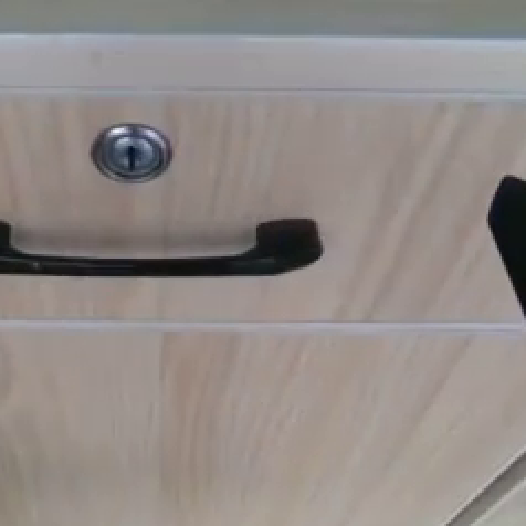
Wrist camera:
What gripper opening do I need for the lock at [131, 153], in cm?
2.5 cm.
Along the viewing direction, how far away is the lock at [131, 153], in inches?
9.0 in.
